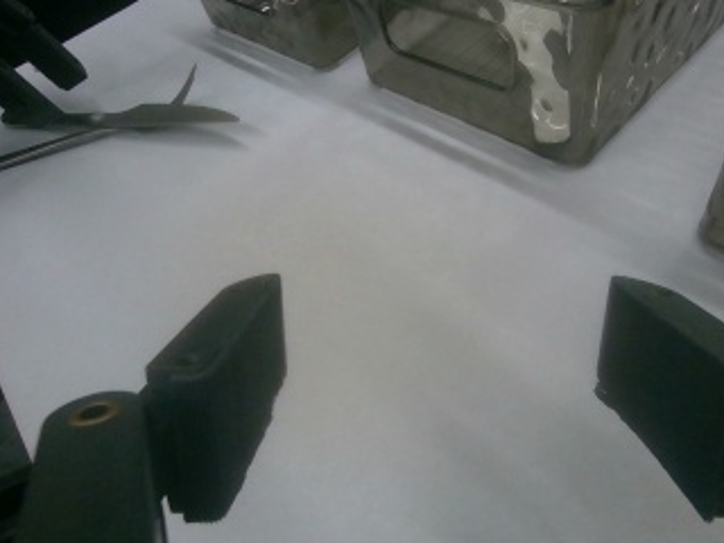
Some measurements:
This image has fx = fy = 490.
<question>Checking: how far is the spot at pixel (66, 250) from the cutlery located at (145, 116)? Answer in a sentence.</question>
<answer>The direct distance between the spot at pixel (66, 250) and the cutlery located at (145, 116) works out to 0.112 m.</answer>
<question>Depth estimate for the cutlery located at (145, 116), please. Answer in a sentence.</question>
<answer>From where the picture was taken, the cutlery located at (145, 116) is about 0.344 m away.</answer>
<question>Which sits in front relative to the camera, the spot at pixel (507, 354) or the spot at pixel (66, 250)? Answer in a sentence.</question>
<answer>Checking the spot at pixel (507, 354) against the spot at pixel (66, 250), the one with less depth is the spot at pixel (507, 354).</answer>
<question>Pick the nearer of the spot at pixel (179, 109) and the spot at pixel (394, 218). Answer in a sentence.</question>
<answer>Depth-wise, of the spot at pixel (179, 109) and the spot at pixel (394, 218), the nearer is the spot at pixel (394, 218).</answer>
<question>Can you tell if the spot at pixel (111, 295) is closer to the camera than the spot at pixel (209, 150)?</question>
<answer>Yes</answer>
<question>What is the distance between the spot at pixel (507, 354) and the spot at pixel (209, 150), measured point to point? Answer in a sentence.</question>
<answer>The segment joining the spot at pixel (507, 354) and the spot at pixel (209, 150) has a length of 0.221 m.</answer>
